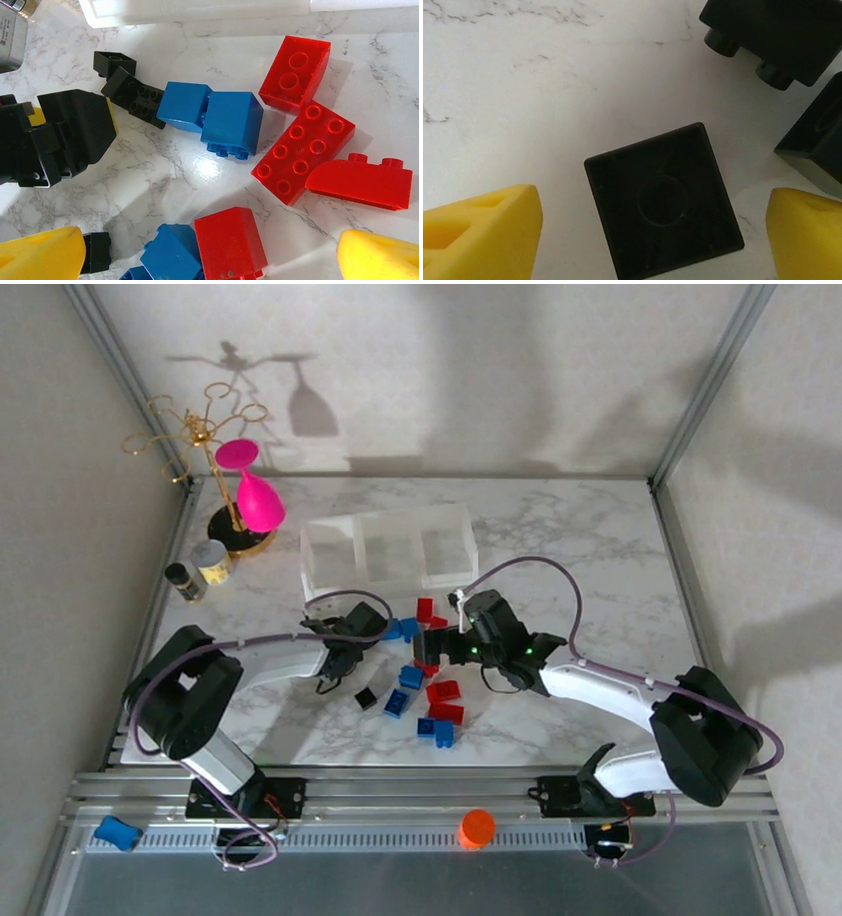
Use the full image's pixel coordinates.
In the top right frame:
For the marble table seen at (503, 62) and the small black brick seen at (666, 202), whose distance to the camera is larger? the marble table
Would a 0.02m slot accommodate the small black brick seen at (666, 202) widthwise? no
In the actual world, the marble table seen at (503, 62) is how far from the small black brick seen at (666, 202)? ~0.074m
